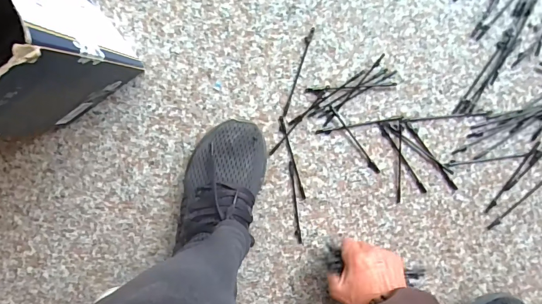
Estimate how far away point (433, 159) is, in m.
0.49
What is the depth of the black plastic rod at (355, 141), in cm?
48.8
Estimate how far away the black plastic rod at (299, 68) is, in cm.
47.2
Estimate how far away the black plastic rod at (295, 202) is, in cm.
50.1
